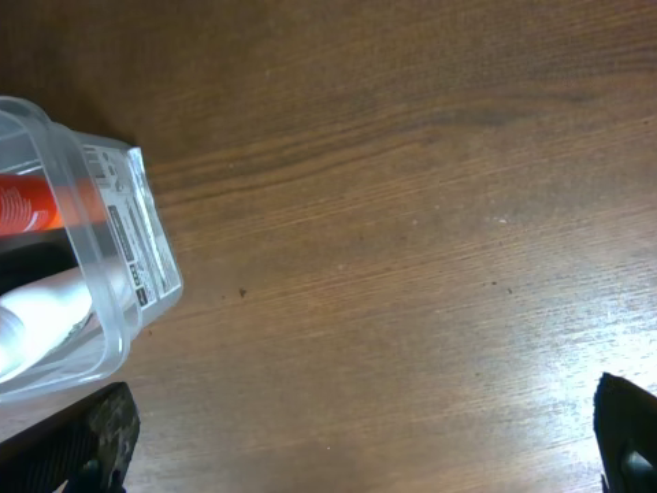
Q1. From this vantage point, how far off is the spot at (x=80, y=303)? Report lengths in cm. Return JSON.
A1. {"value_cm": 22.8}

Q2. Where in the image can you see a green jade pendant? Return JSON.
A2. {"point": null}

